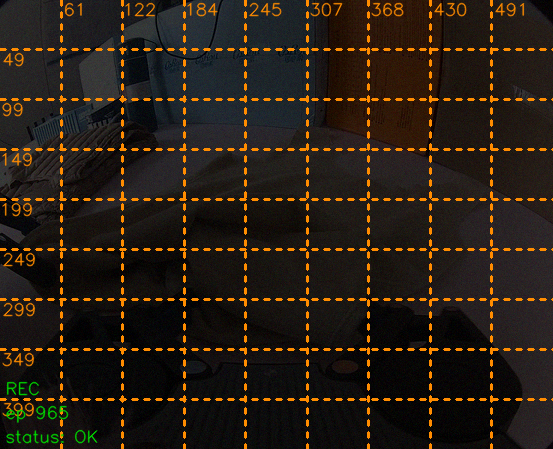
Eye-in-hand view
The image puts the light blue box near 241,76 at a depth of 41 cm.
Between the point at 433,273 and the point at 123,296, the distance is 21 cm.
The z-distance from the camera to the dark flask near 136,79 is 42 cm.
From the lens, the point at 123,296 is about 14 cm away.
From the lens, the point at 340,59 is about 36 cm away.
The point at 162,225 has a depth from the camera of 13 cm.
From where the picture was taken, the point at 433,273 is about 16 cm away.
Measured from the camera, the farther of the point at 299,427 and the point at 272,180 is the point at 272,180.
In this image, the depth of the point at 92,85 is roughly 68 cm.
